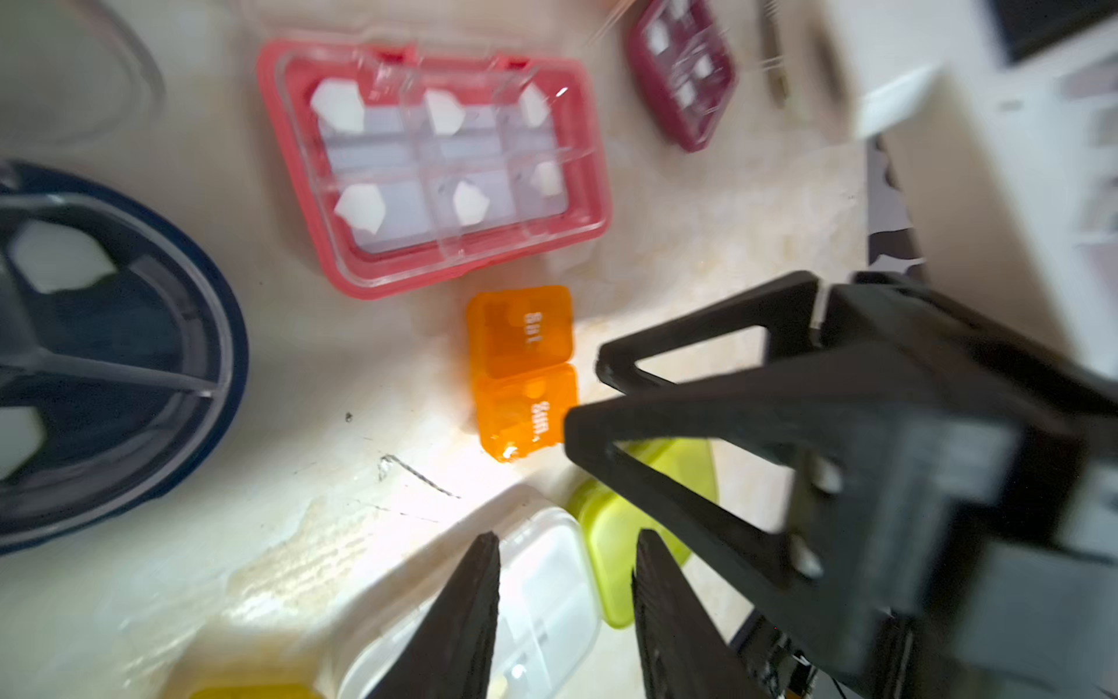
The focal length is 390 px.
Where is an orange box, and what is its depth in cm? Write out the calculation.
Location: (522, 324)
Edge pixels: (518, 290), (529, 453)
Size in pixels = √((529 − 518)² + (453 − 290)²) = 163 px
Physical size ≈ 5.7 cm
Distance from the camera = focal length × physical size ÷ size in pixels = 390 × 5.7 ÷ 163 = 13.6 cm
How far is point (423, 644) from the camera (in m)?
0.063
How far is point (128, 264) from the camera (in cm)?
8.9
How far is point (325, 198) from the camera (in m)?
0.107
